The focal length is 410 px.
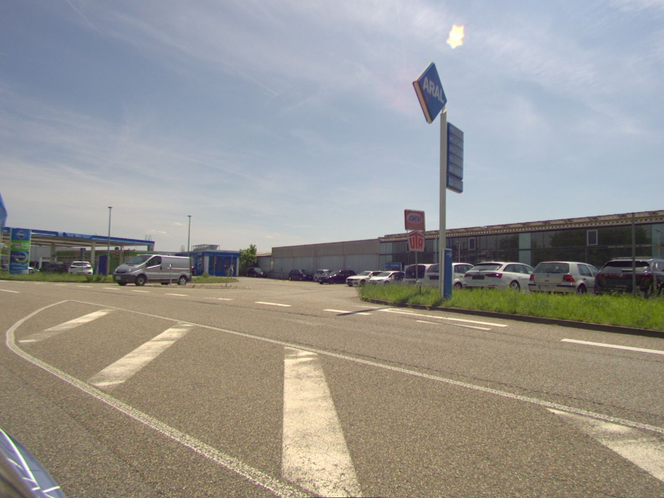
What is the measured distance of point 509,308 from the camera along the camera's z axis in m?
9.52

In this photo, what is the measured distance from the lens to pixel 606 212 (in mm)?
26177

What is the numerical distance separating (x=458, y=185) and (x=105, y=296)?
13580 mm

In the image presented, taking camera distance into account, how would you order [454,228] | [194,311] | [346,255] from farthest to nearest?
[346,255] > [454,228] > [194,311]

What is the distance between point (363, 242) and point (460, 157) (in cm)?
3021

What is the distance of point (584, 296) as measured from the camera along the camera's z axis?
9992 mm

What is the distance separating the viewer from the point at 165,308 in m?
11.5

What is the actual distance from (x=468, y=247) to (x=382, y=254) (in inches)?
338

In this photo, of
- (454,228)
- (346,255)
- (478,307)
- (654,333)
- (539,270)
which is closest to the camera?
(654,333)

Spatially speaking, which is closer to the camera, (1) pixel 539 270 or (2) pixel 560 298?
(2) pixel 560 298

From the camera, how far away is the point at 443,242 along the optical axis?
1425 cm

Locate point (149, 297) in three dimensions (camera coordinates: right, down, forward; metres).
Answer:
(-6.45, 1.67, 14.88)

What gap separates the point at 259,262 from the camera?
66736mm

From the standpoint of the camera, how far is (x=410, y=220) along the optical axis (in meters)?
16.1

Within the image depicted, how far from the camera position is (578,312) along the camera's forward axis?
845cm

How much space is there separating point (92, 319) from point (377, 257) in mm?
35379

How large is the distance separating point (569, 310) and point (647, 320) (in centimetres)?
138

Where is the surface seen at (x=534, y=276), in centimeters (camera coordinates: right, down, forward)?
(716, 93, 1442)

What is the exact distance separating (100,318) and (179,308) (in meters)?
1.97

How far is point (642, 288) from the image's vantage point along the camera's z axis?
11.1m

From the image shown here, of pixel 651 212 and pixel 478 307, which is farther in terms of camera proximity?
pixel 651 212

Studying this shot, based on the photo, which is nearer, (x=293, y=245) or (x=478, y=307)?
(x=478, y=307)

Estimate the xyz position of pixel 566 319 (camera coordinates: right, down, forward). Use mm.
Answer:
(4885, 1428, 8452)
